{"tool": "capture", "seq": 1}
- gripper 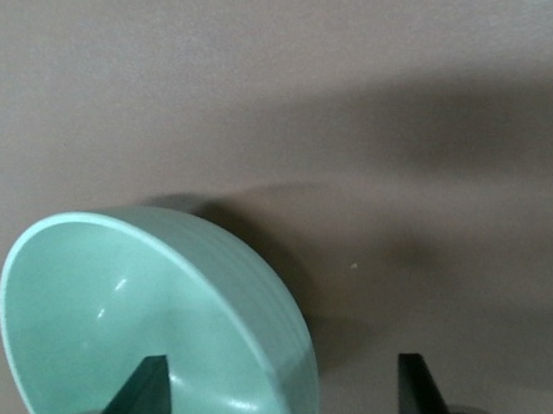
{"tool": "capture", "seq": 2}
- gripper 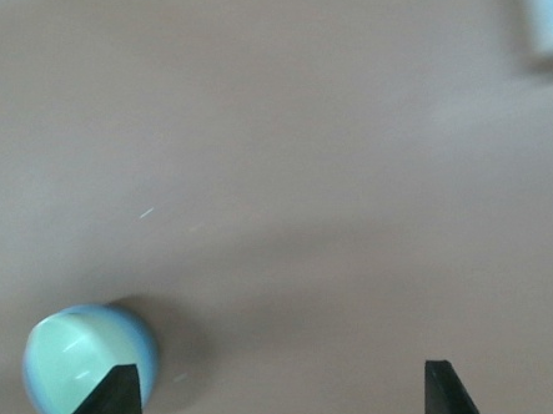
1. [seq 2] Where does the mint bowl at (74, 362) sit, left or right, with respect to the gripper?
left
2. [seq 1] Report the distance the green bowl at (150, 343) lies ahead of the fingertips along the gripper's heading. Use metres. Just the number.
0.063
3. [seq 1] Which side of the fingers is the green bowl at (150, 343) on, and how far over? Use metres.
left by 0.067
